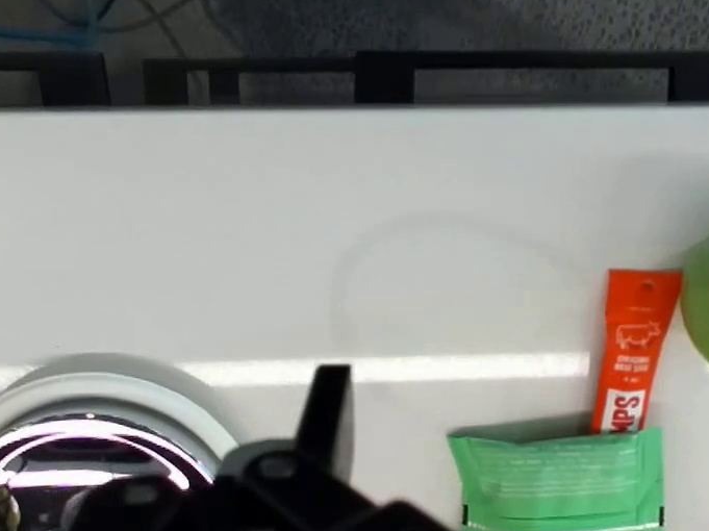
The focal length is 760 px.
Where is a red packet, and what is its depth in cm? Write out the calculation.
Location: (640, 291)
Opposite edges: (628, 431), (646, 271)
Span in the image = sqrt((646 - 628)^2 + (431 - 271)^2) = 161 px
True span ≈ 7.6 cm
Depth = focal length * true span / span in the image = 760 * 7.6 / 161 = 35.9 cm
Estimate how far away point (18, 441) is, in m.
0.341
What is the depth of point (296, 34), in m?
1.106
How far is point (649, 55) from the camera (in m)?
0.441
